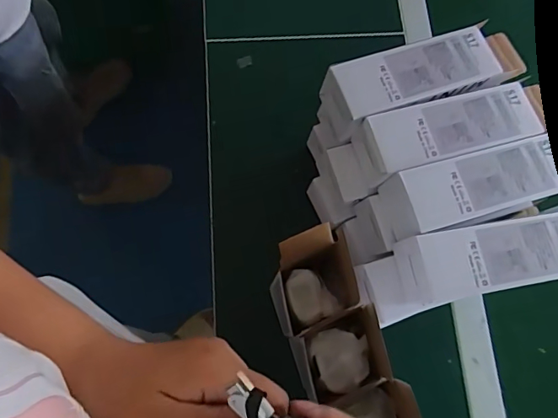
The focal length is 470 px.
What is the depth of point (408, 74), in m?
0.48
